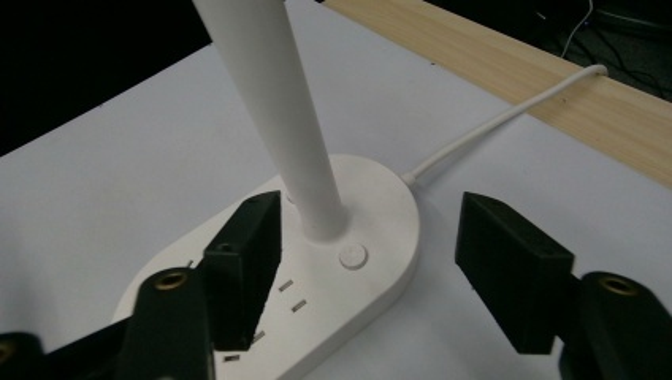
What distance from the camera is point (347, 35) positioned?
0.345 meters

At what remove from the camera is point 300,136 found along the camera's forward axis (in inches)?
4.90

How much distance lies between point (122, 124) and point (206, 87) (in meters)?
0.086

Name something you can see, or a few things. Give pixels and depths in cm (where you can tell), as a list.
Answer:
- white cord (504, 116)
- round button (352, 257): 17.9 cm

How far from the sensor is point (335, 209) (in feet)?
0.561

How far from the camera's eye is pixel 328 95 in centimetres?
30.1

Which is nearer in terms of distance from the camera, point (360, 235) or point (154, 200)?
point (360, 235)

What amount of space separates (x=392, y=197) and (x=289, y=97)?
10.4 centimetres

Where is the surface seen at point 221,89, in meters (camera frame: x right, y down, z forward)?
(-0.110, -0.097, 0.331)

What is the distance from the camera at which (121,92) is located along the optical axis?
0.393 metres

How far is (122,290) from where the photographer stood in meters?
0.227

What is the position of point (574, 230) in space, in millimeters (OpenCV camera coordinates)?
(140, 24, 200)

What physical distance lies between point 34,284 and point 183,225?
0.111 m

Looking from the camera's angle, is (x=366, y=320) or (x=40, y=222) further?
(x=40, y=222)

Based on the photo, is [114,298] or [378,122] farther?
[378,122]

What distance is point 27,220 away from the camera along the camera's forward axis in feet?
0.905

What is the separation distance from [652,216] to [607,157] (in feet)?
0.148

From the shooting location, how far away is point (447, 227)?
0.703 feet
